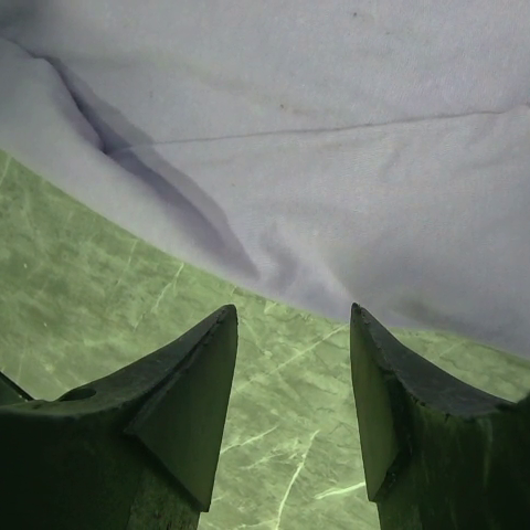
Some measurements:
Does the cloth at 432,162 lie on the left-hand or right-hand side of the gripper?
right

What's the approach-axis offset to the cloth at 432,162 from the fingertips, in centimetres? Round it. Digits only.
6

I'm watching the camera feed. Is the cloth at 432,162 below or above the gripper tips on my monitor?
above

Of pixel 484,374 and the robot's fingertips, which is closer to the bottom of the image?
pixel 484,374

